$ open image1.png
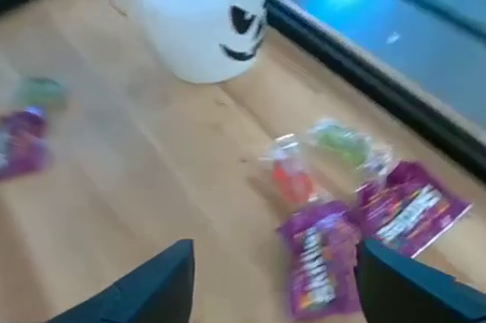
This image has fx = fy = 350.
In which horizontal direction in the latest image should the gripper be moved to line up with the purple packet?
right
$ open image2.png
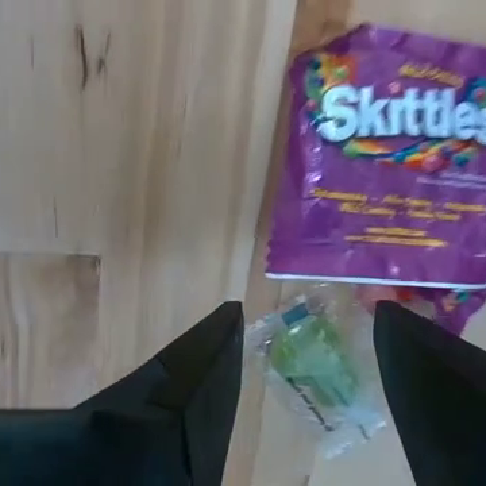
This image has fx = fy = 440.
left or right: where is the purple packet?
right
